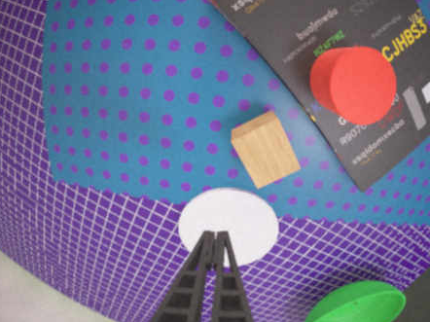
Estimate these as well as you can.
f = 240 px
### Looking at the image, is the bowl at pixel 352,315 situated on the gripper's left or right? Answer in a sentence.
Horizontally, the bowl at pixel 352,315 is offset from the gripper to the right.

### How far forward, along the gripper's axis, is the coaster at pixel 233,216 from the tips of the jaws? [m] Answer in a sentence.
Measured along the approach axis, the fingertips are short of the coaster at pixel 233,216 by 0.078 metres.

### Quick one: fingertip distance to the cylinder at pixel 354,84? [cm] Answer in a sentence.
The straight-line distance between the gripper tips and the cylinder at pixel 354,84 is 10.1 centimetres.

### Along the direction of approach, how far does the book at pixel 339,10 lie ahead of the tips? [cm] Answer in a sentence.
The remaining forward travel before the fingers are even with the book at pixel 339,10 is 5.6 centimetres.

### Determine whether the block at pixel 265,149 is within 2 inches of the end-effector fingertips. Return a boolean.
false

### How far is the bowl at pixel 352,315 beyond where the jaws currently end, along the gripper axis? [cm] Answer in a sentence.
Ignoring sideways offset, the bowl at pixel 352,315 is ahead of the fingertips along the approach axis by 8.7 centimetres.

